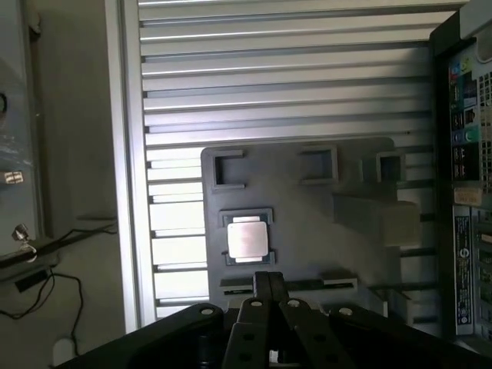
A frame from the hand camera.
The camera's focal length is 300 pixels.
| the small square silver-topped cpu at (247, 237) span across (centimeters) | 4.1 |
